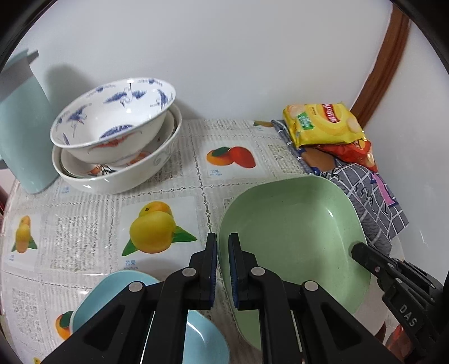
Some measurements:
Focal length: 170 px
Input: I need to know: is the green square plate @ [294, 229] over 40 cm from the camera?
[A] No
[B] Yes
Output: A
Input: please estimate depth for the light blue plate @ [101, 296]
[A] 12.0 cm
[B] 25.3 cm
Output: A
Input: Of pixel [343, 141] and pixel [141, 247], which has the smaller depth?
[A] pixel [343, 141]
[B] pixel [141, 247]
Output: B
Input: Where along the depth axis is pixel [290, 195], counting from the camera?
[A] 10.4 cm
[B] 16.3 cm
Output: B
